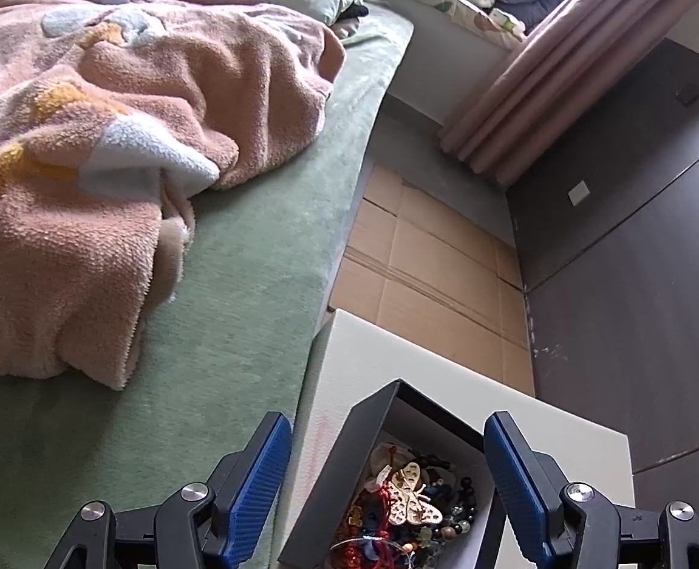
Q1. Distance from camera to the point at (x=500, y=53): does it exceed 3000 millimetres?
A1. no

Q2. The point at (x=507, y=85) is how far from the camera?
A2. about 1220 millimetres

Q3. How far is the point at (x=305, y=2) from the point at (x=500, y=53)?
A3. about 1122 millimetres

Q4. In terms of distance from the camera, by what margin does the point at (x=639, y=320) exceed the point at (x=305, y=2)?
A4. about 246 millimetres

Q5. How far into the scene is the point at (x=301, y=490), counting from the camera?
A5. about 196 millimetres

